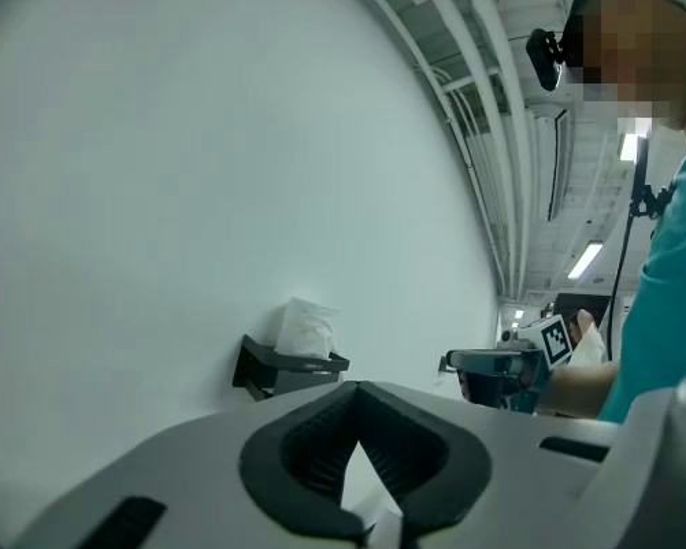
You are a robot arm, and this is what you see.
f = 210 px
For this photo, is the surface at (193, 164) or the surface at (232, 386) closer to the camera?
the surface at (193, 164)
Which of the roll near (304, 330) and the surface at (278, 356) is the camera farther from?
the roll near (304, 330)
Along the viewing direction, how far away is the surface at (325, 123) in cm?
46.5 centimetres
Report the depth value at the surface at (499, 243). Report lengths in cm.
227.9 centimetres
